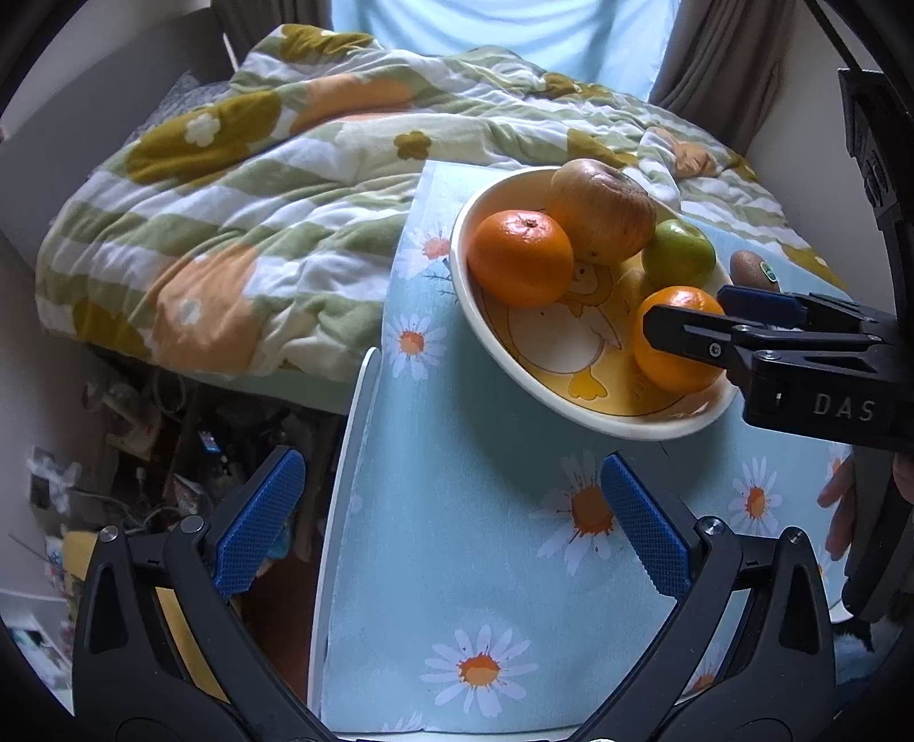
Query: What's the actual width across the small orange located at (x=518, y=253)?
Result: 2.2 inches.
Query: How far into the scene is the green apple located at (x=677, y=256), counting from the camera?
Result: 7.1 inches.
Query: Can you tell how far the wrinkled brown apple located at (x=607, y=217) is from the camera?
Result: 6.7 inches.
